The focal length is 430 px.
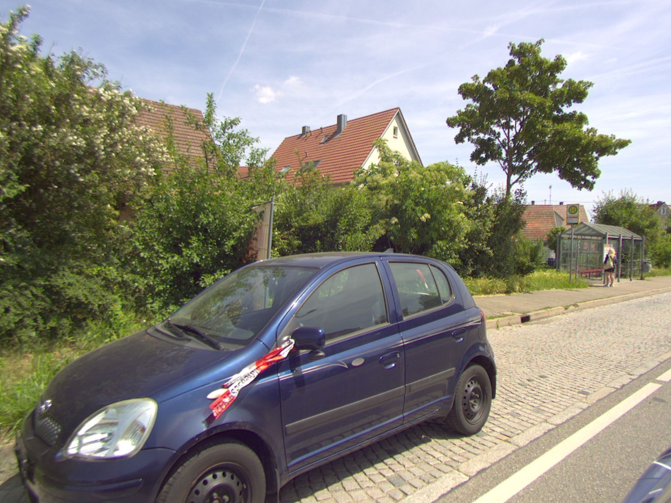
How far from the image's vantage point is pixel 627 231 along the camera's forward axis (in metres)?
25.1

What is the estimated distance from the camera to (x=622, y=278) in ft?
74.2

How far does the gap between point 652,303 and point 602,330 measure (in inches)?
275

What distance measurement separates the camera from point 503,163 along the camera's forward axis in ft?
50.5

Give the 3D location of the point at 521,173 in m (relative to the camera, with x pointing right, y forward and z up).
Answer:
(6.34, 15.01, 2.56)

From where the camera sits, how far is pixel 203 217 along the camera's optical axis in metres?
6.10

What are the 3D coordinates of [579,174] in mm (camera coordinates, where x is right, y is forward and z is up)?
(8102, 14690, 2458)

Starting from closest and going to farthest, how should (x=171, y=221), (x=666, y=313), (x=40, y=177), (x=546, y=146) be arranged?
(x=40, y=177), (x=171, y=221), (x=666, y=313), (x=546, y=146)

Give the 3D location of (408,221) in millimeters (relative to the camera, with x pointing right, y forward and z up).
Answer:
(1774, 10582, 691)

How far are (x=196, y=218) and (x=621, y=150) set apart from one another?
1362 centimetres

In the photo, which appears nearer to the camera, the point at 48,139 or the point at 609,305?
the point at 48,139

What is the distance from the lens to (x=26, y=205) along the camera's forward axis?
5153mm

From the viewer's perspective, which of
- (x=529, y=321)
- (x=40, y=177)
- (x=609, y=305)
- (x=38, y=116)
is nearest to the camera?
(x=38, y=116)

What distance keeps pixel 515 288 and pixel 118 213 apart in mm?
11810

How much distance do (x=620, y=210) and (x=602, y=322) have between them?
18.4m

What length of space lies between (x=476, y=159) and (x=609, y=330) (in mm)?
8785

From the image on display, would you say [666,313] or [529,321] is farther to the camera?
[666,313]

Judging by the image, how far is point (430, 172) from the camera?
11.4m

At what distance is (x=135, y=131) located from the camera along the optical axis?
17.0ft

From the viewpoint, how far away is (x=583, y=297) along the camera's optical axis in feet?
44.3

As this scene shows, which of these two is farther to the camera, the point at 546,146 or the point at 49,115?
the point at 546,146

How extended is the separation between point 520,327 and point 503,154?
8.48 m

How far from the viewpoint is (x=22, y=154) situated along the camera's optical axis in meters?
4.49
